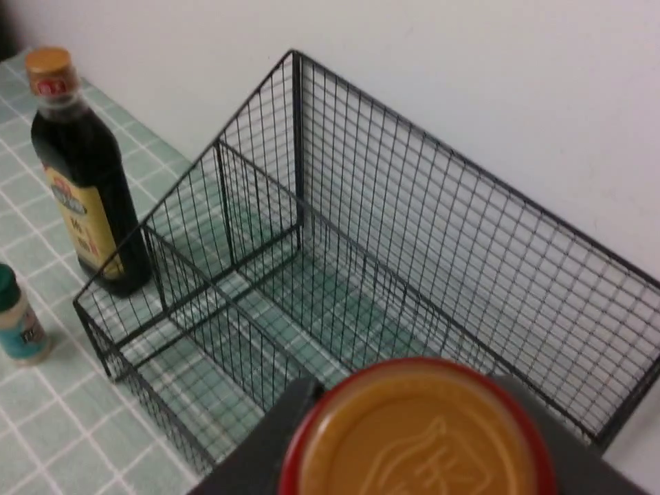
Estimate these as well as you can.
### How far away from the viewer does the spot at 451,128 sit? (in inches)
approximately 17.7 in

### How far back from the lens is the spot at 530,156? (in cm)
approximately 40.8 cm

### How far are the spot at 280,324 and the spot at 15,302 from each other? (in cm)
approximately 23.0 cm

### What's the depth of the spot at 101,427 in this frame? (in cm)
approximately 55.4 cm

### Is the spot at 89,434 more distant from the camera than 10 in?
yes

